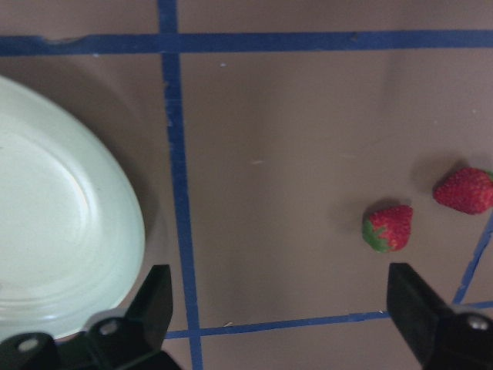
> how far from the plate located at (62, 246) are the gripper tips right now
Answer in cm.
16.1cm, roughly.
